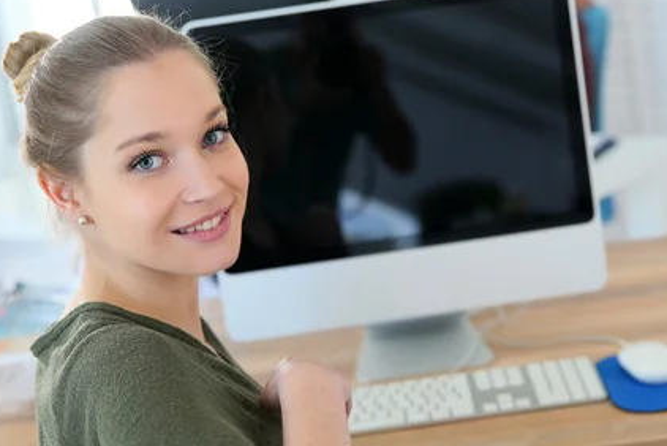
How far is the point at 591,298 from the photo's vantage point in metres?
1.64

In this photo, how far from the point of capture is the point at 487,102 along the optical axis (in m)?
1.42

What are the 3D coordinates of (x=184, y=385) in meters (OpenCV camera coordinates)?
(-0.12, 0.13, 0.88)

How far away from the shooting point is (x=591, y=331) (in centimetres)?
152

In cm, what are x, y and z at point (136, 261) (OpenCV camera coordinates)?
(-18, 4, 105)

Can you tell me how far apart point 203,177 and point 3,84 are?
4377 millimetres

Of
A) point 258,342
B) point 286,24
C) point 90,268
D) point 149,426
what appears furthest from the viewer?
point 258,342

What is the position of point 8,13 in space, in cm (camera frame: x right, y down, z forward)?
(-144, -93, 501)

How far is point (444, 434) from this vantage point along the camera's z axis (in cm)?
130

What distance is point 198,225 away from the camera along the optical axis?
1.04m

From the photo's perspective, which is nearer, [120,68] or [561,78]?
[120,68]

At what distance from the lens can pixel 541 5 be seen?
140 cm

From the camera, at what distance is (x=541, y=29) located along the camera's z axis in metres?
1.41

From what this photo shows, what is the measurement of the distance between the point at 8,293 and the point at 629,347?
917 mm

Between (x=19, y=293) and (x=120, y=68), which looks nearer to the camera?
(x=120, y=68)

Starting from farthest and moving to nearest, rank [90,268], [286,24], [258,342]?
[258,342] > [286,24] > [90,268]

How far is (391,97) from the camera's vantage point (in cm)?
143

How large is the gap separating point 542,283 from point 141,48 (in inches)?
26.7

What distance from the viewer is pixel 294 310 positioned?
4.85 feet

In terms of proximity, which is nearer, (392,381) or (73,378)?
(73,378)

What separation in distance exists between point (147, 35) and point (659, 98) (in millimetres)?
2982

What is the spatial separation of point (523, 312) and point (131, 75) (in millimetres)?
833

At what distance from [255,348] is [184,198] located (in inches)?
26.9
